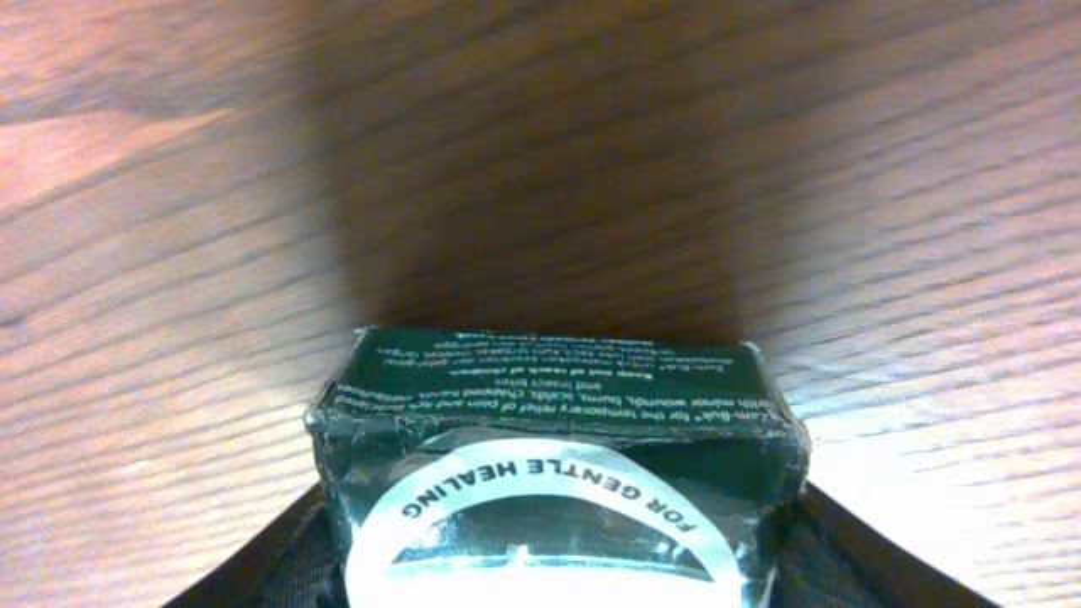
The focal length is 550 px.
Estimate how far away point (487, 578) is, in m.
0.078
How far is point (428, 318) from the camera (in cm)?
9.0
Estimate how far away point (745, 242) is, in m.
0.080
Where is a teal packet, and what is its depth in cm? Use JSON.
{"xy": [568, 472], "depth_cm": 7.0}
